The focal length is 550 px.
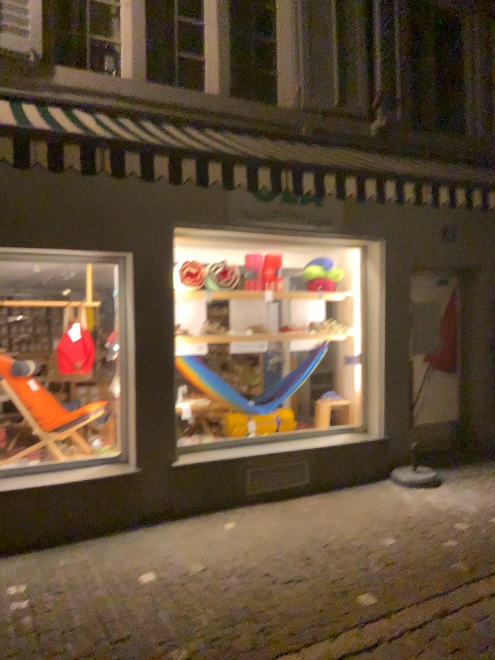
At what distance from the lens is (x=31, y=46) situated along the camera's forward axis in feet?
13.3

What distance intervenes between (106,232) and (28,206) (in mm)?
598

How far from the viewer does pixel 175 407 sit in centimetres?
465

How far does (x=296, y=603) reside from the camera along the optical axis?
329 centimetres

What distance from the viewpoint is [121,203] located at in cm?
445

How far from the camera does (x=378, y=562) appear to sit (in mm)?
3779

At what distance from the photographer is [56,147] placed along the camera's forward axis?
3.00 metres

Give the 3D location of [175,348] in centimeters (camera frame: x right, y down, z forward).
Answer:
(-59, 21, 462)

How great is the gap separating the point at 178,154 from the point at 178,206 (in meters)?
1.32

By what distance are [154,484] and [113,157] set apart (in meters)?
2.69

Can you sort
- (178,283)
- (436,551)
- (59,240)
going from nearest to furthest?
(436,551), (59,240), (178,283)

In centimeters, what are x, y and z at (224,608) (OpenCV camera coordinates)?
(-13, 167, 324)

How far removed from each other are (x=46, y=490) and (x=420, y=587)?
2.70 meters

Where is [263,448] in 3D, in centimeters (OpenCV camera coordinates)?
(15, 113, 497)

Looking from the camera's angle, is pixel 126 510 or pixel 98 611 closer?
pixel 98 611

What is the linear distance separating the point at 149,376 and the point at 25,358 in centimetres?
100

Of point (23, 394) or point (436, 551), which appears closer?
point (436, 551)

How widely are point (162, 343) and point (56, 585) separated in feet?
6.50

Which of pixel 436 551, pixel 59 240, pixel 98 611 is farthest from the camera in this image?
pixel 59 240

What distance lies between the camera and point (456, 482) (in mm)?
4945

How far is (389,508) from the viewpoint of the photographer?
4.58 m

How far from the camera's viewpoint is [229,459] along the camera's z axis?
482 cm
